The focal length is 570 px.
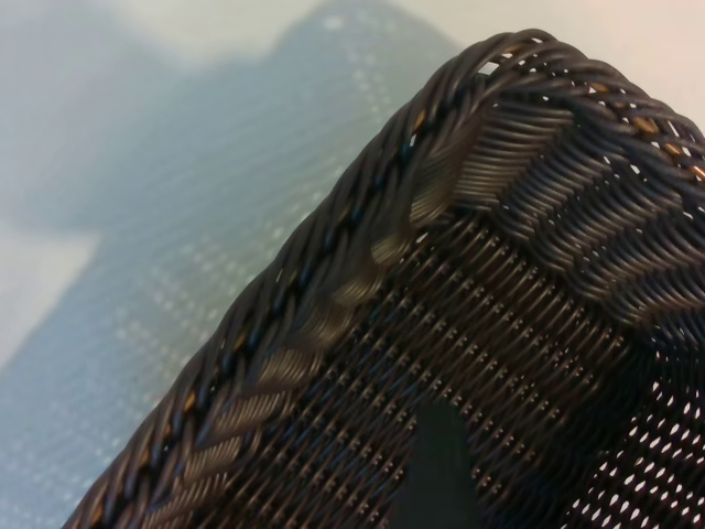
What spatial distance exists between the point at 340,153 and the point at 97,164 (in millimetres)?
106

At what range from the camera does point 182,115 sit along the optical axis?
0.26 metres

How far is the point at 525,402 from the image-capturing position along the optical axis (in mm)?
271

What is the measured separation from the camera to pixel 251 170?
0.26 m

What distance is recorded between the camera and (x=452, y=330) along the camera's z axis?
0.864ft

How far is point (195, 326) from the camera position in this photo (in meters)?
0.26

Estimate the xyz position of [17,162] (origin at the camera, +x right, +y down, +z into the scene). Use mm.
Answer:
(-148, -38, 248)

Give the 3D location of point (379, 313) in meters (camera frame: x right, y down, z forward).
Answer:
(0.009, 0.029, 0.257)

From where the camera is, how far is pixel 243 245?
0.26 meters

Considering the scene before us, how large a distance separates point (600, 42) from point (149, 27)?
0.716ft

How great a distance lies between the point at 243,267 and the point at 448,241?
0.307ft

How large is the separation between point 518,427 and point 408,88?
169 millimetres

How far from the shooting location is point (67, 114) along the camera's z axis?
0.25 meters

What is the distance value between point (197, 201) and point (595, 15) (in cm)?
21.8

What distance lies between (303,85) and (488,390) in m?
0.17

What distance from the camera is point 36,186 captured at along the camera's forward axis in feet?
0.81

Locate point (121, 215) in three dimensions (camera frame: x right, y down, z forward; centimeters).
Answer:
(-10.3, -1.5, 24.9)

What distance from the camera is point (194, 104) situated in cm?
25.7
